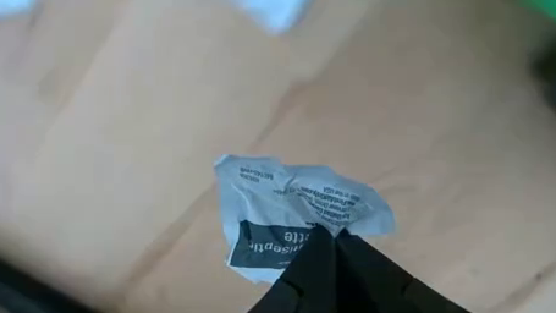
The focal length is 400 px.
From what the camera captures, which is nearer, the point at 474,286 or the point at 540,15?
the point at 540,15

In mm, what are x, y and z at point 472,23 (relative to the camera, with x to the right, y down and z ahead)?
(93, -63, 187)

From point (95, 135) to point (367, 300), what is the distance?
0.640 feet

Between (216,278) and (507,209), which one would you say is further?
(216,278)

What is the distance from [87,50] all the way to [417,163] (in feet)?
0.598

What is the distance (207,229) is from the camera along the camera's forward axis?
0.784ft

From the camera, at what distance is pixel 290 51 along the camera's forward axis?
7.80 inches

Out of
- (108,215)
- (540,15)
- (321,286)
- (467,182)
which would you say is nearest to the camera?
(321,286)

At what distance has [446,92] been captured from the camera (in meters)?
0.200

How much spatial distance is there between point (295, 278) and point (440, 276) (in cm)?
20.2

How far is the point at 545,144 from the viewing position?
0.675 ft

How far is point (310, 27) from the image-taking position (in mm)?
193

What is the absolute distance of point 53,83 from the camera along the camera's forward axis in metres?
0.212

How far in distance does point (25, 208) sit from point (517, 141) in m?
0.287

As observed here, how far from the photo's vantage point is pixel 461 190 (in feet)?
0.717

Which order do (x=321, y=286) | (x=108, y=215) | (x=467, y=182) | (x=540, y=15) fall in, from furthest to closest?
(x=108, y=215)
(x=467, y=182)
(x=540, y=15)
(x=321, y=286)

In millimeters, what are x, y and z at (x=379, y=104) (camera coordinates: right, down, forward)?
(53, -27, 204)

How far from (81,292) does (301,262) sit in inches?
9.42

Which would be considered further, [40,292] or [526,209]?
[40,292]

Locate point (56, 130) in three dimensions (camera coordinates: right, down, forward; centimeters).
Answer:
(-12.1, -1.4, 22.1)

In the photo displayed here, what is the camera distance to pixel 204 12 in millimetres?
194

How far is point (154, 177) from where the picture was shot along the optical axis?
9.00 inches

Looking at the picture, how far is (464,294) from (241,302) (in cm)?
14.5
